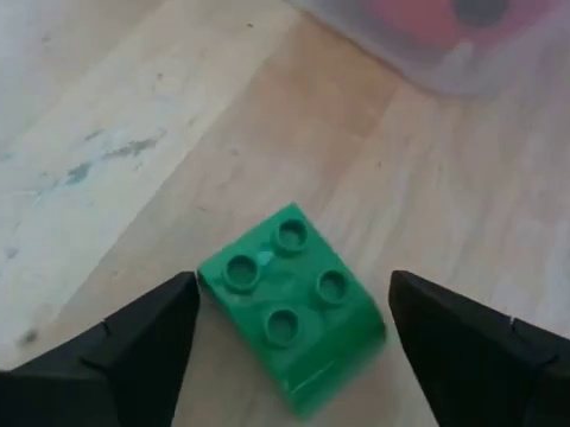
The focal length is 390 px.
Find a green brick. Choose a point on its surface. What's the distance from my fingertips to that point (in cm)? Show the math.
Where the fingertips would meet: pixel (289, 284), depth ≈ 11.0 cm
Green brick: pixel (292, 304), depth ≈ 9.1 cm
Ahead = object depth − fingertip depth = 9.1 − 11.0 = -1.9 cm
Right of the fingertips ≈ -0.1 cm
Down from the fingertips ≈ 0.1 cm
Straight-line distance = √(ahead² + right² + down²) = √((-1.9)² + (-0.1)² + 0.1²) = 1.9 cm
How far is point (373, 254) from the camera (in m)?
0.11
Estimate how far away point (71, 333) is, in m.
0.09
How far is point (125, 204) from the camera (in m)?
0.10
